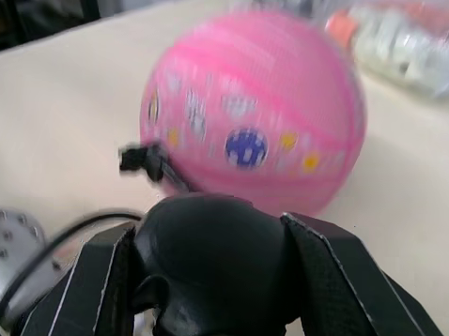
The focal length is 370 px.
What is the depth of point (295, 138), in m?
0.237
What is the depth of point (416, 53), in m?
0.460
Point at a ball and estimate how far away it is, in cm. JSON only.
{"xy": [252, 106], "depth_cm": 23.4}
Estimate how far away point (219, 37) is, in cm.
25.4
